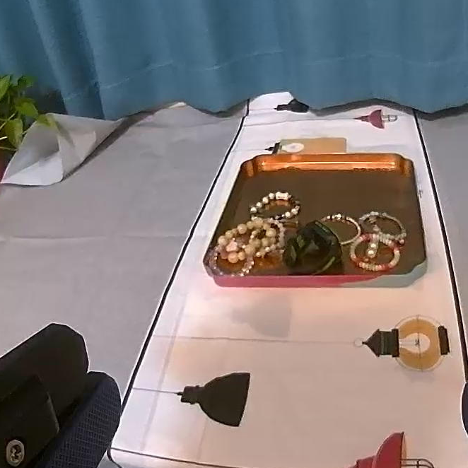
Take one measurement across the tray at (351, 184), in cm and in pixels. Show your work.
Physical span: about 26.1 cm
Edges: (218, 221), (421, 218)
Span in the image = sqrt((421 - 218)^2 + (221 - 218)^2) = 203 px
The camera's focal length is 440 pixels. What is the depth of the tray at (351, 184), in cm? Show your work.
Depth = focal length * physical span / span in the image = 440 * 26.1 / 203 = 56.6 cm
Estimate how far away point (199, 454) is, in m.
0.341
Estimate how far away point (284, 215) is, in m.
0.566
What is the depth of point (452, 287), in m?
0.443
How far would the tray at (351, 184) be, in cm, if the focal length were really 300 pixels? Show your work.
Depth = focal length * physical span / span in the image = 300 * 26.1 / 203 = 38.6 cm
